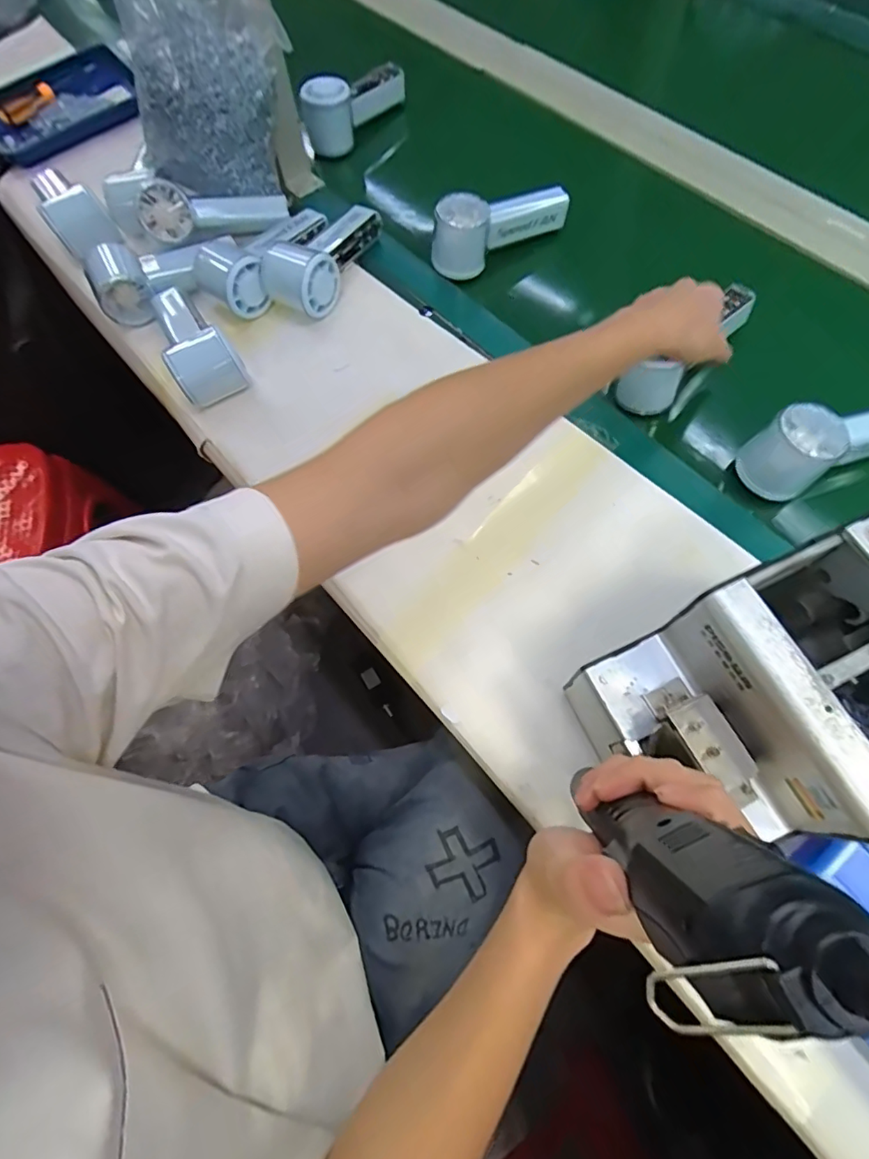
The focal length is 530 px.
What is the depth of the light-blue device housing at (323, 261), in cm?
54.9
